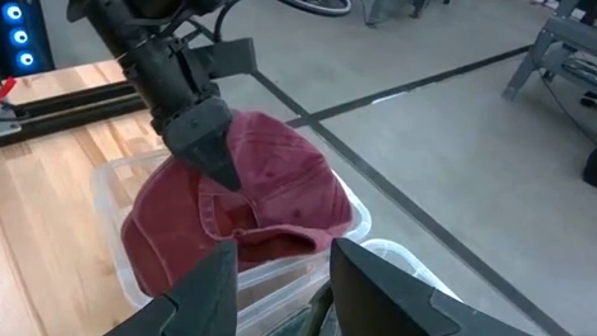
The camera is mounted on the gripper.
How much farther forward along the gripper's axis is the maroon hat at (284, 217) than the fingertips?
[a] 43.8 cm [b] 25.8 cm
[b] 25.8 cm
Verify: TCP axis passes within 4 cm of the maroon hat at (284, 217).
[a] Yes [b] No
[b] No
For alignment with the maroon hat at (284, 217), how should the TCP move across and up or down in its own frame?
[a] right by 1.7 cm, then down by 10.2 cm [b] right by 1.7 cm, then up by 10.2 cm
[a] right by 1.7 cm, then down by 10.2 cm
